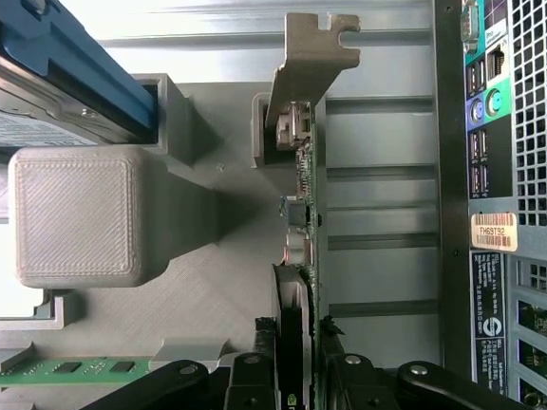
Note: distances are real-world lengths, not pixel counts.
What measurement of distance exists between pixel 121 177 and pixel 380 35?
0.20 meters

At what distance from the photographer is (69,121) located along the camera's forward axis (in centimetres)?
13.7

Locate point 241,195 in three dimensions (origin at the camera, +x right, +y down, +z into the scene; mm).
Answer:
(-18, -5, 214)

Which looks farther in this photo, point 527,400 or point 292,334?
point 527,400

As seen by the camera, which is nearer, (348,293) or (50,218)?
(50,218)

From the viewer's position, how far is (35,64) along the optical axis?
0.308ft

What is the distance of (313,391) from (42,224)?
0.357 ft

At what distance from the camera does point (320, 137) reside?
212 millimetres

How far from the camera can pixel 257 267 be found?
213 millimetres

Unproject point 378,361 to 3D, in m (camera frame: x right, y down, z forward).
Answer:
(0.062, 0.092, 0.215)

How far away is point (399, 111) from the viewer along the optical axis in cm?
21.9

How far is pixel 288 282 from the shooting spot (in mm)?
142

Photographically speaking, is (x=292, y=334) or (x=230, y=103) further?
(x=230, y=103)

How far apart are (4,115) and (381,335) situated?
0.21 m

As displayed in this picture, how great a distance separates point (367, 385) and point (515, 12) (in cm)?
16.7

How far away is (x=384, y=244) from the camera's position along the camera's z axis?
218 mm

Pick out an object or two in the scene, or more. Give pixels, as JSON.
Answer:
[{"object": "gpu", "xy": [301, 194]}]

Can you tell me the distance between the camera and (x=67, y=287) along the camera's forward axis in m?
0.07
